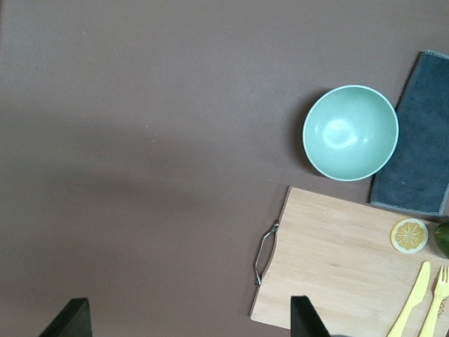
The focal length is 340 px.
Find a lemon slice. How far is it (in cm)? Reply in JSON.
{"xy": [409, 233], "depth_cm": 53.6}
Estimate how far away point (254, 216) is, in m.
0.548
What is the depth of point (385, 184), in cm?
53.2
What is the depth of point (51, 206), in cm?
55.2
